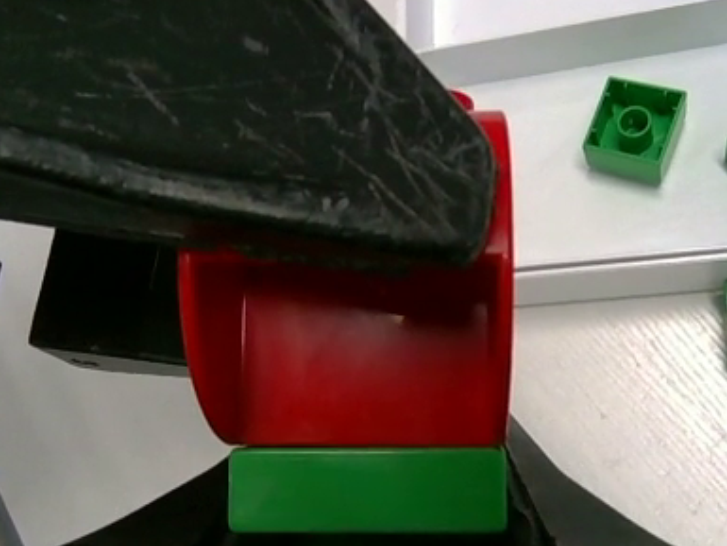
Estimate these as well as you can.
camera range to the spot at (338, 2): 0.072 meters
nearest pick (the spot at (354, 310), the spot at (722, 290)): The spot at (354, 310)
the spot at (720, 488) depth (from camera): 0.262 meters
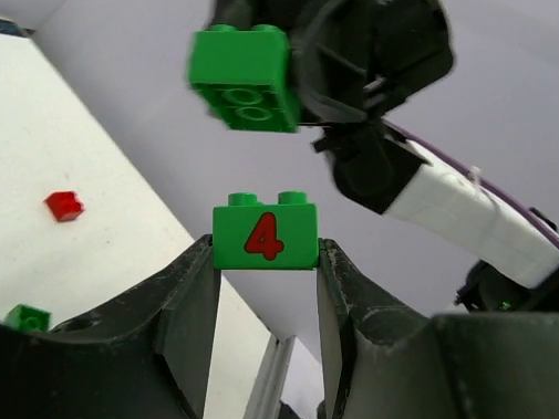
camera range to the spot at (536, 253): 0.391 meters
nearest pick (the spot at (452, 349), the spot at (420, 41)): The spot at (452, 349)
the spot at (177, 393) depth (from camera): 0.089 meters
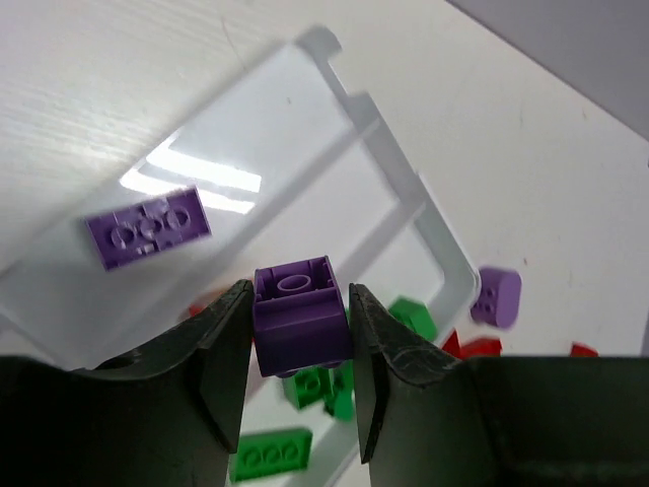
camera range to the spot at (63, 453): 0.041 meters
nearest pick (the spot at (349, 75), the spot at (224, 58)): The spot at (224, 58)
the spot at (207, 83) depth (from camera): 0.260 meters
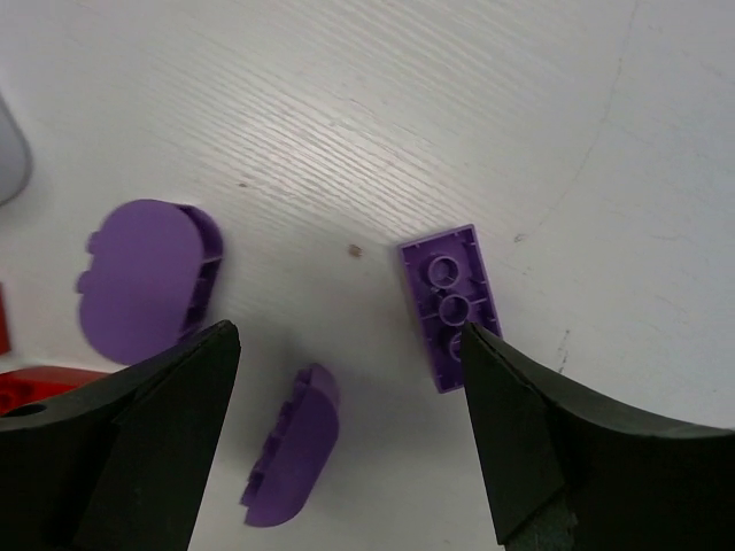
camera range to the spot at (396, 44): 0.188 meters
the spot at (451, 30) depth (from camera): 0.188 meters
